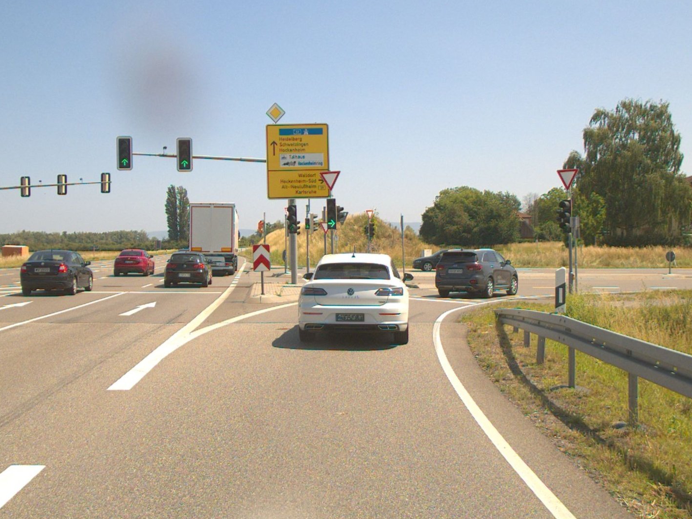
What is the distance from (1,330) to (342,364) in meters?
7.56

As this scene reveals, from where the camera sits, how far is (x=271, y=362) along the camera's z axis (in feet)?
35.2

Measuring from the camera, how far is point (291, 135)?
33204mm

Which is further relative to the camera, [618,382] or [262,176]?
[262,176]

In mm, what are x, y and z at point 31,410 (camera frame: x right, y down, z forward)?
(-3022, 1384, 7479)

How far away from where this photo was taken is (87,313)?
18.9 m

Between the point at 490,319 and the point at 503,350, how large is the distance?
186 inches

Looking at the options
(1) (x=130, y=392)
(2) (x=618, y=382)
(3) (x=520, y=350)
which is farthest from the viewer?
(3) (x=520, y=350)

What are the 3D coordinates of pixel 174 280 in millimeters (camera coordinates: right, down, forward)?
(-6877, 802, 31485)

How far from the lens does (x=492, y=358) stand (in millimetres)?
11511

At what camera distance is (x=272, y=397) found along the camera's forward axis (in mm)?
8297

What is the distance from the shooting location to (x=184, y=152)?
32.8m

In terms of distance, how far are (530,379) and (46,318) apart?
1141 centimetres

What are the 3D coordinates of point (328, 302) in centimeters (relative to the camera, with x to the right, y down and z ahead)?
(-27, 62, 1203)

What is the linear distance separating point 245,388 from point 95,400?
1660mm

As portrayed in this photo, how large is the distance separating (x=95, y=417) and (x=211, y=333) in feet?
23.4

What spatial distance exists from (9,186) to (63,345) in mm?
45630

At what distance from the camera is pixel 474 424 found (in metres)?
7.27

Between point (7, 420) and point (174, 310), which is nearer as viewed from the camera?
point (7, 420)

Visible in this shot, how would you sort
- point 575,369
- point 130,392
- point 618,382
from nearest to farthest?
point 130,392, point 618,382, point 575,369

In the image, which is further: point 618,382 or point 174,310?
point 174,310

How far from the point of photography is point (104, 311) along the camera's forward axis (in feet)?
63.7

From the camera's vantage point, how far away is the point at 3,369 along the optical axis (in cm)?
1002
